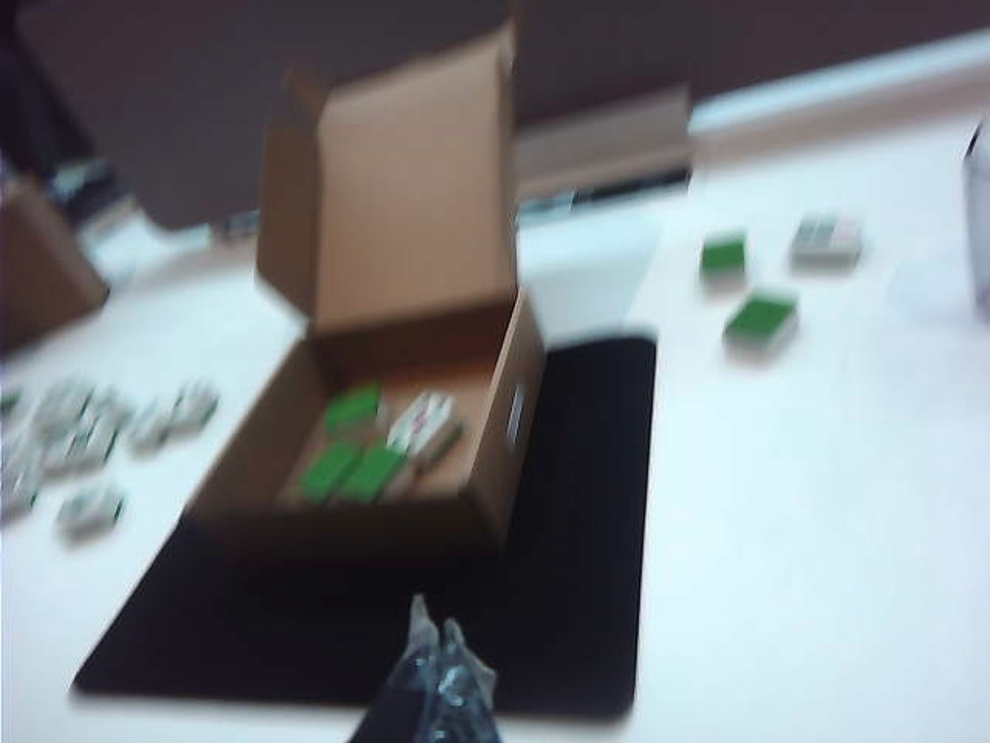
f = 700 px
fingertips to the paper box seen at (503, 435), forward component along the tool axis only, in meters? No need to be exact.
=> I'd say 0.29 m.
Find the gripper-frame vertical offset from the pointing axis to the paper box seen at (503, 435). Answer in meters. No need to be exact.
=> Go 0.18 m down.
